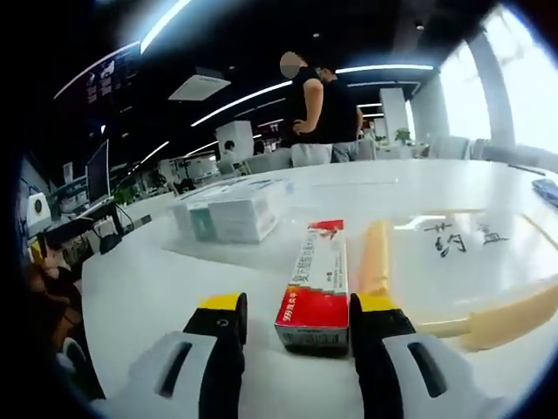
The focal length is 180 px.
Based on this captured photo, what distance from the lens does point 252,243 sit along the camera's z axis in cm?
24.9

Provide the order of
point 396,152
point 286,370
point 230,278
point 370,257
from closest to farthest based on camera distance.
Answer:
point 286,370
point 370,257
point 230,278
point 396,152

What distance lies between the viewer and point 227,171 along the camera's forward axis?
10.969ft

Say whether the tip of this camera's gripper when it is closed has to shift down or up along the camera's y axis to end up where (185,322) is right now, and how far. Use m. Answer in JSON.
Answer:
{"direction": "down", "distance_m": 0.041}

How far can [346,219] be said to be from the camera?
0.902 ft

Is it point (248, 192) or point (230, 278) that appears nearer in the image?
point (230, 278)

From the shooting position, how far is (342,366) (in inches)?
3.03

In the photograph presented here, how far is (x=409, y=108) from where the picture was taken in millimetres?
4810

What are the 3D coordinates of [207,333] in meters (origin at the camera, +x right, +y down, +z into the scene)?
(-0.039, 0.052, 0.060)

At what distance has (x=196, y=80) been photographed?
211.8 centimetres

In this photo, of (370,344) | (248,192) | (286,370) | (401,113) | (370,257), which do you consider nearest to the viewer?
(370,344)

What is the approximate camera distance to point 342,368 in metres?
0.075

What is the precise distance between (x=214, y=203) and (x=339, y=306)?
0.729ft

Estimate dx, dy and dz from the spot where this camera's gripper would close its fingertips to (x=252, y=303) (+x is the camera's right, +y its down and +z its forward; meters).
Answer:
(-0.050, 0.022, 0.014)

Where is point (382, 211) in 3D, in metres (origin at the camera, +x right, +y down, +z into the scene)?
(0.137, -0.002, 0.277)

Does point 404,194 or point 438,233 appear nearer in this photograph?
point 438,233

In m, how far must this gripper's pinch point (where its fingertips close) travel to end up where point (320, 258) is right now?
0.026

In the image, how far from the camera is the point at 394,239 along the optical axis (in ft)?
0.533

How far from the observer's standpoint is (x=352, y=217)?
276 millimetres

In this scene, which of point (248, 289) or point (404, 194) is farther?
point (404, 194)

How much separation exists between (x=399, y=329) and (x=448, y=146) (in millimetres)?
1465

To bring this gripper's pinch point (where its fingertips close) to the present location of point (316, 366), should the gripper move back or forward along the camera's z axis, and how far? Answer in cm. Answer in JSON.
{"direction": "back", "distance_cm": 4.7}

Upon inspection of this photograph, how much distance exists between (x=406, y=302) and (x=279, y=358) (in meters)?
0.087

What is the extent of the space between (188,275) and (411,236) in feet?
0.840

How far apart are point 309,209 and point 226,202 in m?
0.158

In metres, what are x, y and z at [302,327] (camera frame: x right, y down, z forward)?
(0.003, 0.060, 0.083)

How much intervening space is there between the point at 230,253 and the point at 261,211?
0.072 meters
